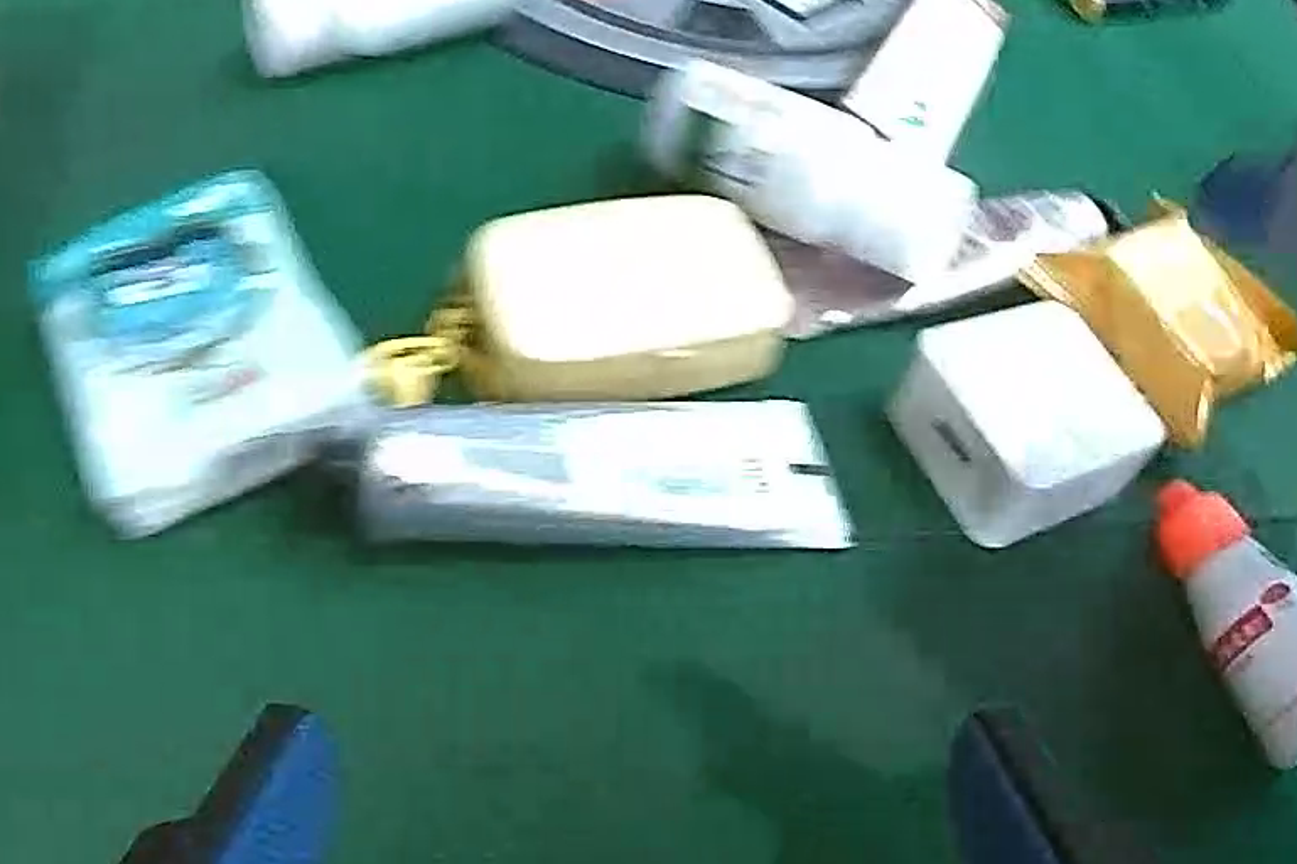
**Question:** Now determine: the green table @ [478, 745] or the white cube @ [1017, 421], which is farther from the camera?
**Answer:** The white cube, it's more distant.

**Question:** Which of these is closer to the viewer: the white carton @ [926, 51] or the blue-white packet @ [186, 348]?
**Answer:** the blue-white packet

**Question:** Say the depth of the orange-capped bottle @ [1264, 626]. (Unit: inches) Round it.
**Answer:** Approximately 8 in.

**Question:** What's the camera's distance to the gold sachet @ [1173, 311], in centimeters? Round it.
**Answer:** Depth: 24 cm.

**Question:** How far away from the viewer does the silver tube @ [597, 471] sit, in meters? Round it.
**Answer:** It's roughly 0.20 m from the lens.

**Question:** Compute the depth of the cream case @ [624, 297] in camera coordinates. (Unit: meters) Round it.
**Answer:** The camera is 0.22 m from the cream case @ [624, 297].

